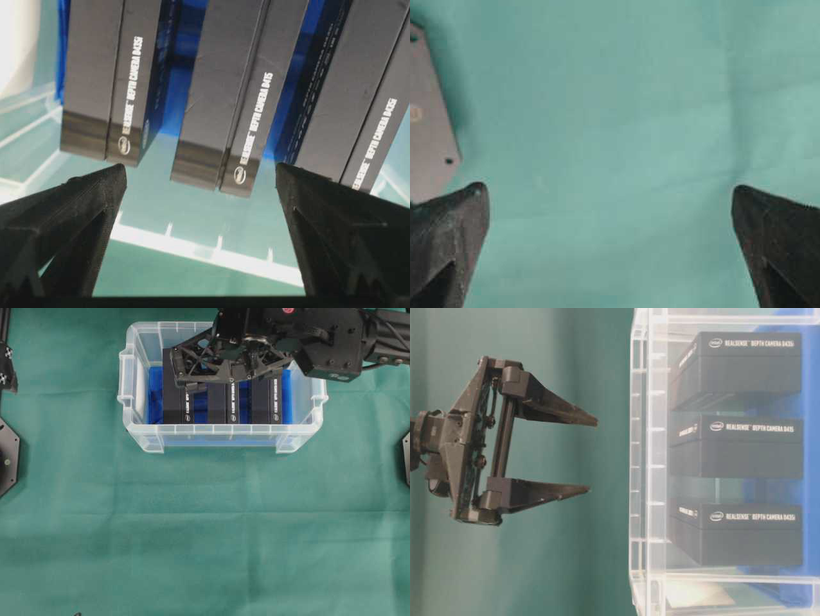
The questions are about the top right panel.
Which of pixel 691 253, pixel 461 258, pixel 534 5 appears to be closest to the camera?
pixel 461 258

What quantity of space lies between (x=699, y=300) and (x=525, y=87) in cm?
22.1

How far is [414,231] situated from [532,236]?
35.9 centimetres

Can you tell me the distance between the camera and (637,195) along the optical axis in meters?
0.477

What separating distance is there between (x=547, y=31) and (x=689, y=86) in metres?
0.101

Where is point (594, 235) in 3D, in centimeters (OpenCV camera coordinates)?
(-1.5, 5.8, 48.6)

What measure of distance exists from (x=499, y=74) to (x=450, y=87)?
1.24 inches

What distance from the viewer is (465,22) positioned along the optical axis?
40.8cm

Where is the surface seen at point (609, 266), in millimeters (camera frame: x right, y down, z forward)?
(-4, 83, 499)

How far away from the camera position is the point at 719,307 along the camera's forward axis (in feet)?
1.744

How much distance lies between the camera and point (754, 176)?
19.09 inches

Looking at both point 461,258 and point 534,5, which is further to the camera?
point 534,5

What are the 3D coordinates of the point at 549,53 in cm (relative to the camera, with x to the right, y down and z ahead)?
(-4.1, -6.3, 42.4)

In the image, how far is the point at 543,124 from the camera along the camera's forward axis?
1.457 ft

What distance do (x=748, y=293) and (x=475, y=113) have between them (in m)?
0.255

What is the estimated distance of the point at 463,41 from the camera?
413mm

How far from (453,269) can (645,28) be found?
307 mm

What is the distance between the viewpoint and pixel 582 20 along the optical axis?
419 mm

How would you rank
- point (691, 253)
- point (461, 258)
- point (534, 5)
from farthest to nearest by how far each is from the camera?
point (691, 253) > point (534, 5) > point (461, 258)

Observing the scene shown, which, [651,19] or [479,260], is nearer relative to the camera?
[651,19]

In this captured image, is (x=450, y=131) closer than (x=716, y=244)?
Yes

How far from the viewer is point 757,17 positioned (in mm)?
436

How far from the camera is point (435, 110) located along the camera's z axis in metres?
0.411
